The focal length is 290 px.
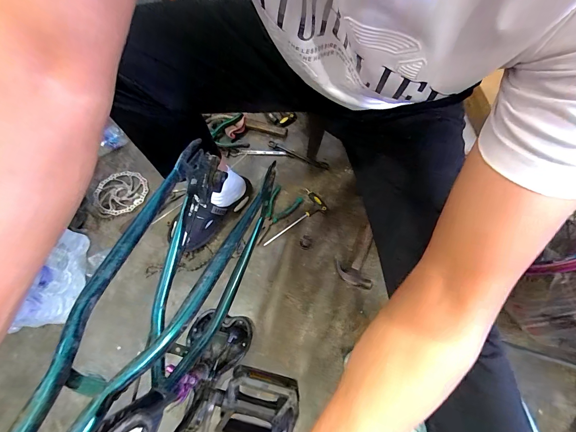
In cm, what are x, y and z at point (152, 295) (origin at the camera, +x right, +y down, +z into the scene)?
(-36.4, 21.5, 79.0)

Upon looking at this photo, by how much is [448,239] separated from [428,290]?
5.3 cm

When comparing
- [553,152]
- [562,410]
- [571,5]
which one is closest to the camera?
[571,5]

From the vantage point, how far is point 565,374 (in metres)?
0.624

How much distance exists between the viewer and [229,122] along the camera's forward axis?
940 mm

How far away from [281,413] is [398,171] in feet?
1.318

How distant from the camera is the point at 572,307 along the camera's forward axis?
500 mm

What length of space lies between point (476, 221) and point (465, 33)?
0.449ft

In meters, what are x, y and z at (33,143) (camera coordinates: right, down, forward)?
(-0.171, -0.049, 0.202)

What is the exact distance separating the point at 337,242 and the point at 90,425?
0.647 metres

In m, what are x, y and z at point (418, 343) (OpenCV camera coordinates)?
(0.118, 0.115, 0.250)

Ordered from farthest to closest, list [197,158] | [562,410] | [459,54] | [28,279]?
[562,410] > [197,158] > [28,279] > [459,54]

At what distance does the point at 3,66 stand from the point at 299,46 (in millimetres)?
220

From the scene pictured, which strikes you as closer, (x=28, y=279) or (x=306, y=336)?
(x=28, y=279)

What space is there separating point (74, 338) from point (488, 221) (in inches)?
14.76

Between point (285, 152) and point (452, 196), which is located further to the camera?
point (285, 152)

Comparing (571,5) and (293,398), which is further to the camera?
(293,398)

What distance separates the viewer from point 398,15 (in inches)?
7.34

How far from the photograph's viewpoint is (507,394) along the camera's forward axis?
407mm

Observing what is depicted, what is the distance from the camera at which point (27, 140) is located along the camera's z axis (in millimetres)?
200

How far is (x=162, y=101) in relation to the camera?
0.480 meters

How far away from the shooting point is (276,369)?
0.680 meters

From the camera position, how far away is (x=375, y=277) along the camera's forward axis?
0.743 meters
